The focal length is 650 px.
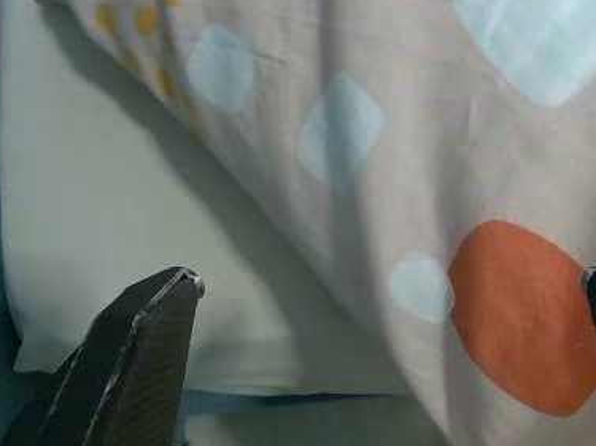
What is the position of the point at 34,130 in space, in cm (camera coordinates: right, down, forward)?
(-16.9, -6.0, 42.8)

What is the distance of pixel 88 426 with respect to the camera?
73mm

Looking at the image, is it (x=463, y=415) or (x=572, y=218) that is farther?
(x=463, y=415)

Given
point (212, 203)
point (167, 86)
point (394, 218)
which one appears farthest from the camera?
point (212, 203)

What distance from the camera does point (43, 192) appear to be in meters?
0.42

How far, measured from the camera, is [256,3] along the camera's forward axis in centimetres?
26.3

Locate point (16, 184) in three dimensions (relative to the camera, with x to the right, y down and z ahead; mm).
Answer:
(-178, -25, 425)

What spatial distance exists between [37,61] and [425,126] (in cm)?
31.5

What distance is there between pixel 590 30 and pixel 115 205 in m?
0.30

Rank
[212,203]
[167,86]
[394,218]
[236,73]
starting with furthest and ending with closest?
1. [212,203]
2. [167,86]
3. [236,73]
4. [394,218]

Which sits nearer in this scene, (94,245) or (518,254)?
(518,254)

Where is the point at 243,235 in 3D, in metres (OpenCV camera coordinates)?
(-0.031, 0.007, 0.378)

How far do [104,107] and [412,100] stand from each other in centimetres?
25.9

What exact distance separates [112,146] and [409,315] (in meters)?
0.25

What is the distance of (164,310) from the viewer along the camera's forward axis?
0.10 metres

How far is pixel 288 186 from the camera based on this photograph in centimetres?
26.6

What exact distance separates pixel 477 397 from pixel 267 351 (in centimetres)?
18.0

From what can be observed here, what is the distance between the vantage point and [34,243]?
41.5 centimetres

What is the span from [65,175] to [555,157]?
0.32 m

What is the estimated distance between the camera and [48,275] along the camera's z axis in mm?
409

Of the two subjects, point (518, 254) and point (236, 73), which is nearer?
point (518, 254)

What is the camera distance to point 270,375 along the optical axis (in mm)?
401

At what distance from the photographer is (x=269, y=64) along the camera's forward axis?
0.26m
